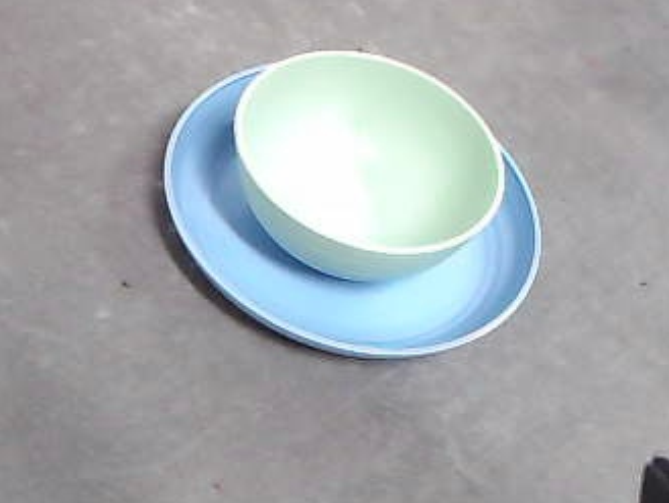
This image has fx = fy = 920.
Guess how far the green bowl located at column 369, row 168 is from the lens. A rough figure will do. 52 cm
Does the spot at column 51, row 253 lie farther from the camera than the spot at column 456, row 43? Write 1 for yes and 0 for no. 0
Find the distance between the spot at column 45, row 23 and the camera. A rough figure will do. 54 cm
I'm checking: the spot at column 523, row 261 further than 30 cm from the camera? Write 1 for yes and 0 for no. 1
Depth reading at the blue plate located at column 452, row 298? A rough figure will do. 47 cm
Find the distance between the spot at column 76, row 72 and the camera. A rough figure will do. 52 cm
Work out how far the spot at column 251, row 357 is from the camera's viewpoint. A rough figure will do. 43 cm
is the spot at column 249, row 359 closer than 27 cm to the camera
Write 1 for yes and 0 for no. 0
